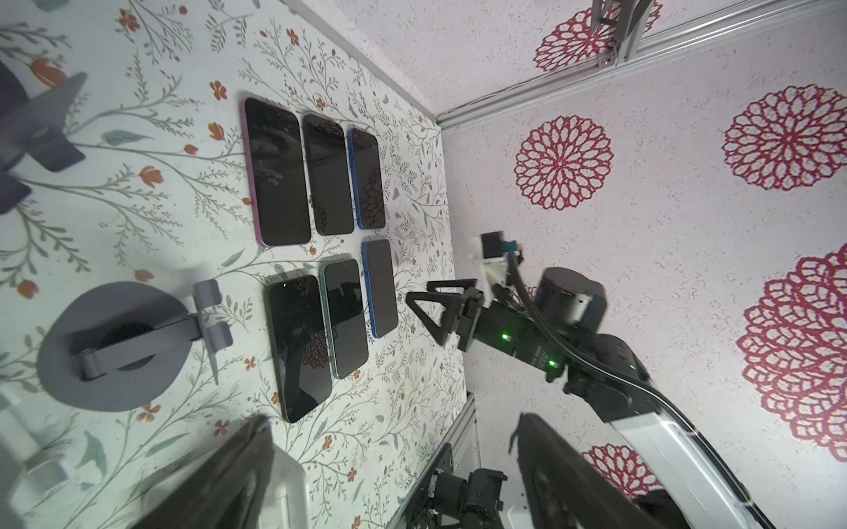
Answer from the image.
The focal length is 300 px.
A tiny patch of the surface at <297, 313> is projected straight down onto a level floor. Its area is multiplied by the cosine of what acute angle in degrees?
1
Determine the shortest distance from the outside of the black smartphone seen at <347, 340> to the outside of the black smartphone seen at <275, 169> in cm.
5
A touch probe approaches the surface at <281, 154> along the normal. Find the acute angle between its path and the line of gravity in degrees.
2
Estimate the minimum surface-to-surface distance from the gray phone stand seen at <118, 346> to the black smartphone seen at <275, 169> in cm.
7
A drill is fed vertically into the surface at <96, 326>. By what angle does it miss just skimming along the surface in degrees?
89
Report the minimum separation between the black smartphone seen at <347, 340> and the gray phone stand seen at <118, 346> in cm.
13
